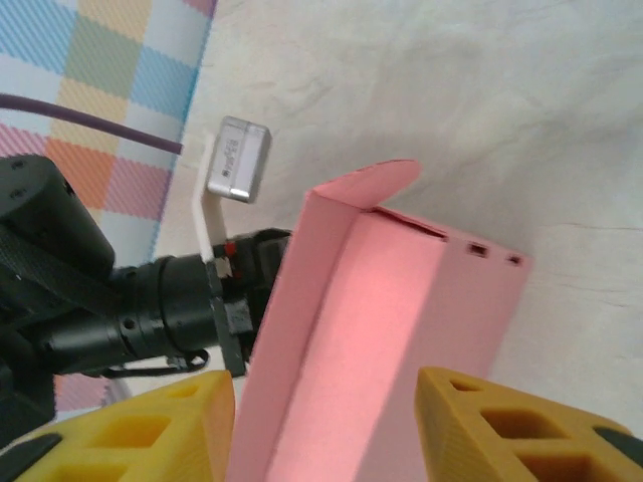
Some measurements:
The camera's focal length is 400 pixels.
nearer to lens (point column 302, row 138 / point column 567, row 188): Point column 567, row 188.
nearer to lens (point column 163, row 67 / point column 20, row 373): Point column 20, row 373.
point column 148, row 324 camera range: 21.0 cm.
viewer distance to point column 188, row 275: 21.7 cm.
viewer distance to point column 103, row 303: 20.0 cm.
